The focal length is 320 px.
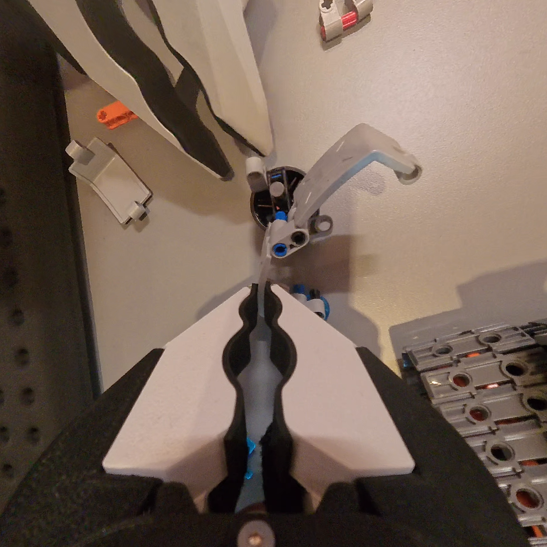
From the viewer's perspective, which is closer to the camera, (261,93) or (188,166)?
(261,93)

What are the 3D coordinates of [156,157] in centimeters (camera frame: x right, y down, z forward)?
(-6.5, -6.1, 18.6)

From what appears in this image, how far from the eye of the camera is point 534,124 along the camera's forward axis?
0.502 feet

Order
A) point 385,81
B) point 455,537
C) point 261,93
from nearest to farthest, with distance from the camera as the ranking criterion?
point 455,537
point 261,93
point 385,81

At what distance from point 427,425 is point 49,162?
214 millimetres

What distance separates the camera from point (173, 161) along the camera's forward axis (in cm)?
18.4

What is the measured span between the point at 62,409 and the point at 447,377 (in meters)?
0.187

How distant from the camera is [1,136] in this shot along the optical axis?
179mm

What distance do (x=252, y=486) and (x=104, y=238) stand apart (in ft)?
0.531

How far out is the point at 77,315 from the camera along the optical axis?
0.176 metres

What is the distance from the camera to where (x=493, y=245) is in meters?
0.151

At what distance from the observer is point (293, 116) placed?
0.173 meters

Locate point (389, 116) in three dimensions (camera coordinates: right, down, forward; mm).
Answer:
(53, -71, 165)

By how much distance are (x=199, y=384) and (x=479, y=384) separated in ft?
0.298

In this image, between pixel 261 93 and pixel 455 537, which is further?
pixel 261 93

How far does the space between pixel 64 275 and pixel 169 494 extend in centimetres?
16.2

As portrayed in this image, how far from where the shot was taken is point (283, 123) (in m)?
0.174

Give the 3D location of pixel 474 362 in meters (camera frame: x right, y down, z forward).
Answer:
(0.067, 0.031, 0.110)

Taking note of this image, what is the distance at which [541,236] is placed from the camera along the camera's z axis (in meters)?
0.148

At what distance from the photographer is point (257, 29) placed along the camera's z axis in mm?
180

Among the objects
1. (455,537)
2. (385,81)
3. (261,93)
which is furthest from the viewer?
(385,81)

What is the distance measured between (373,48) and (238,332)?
5.93 inches
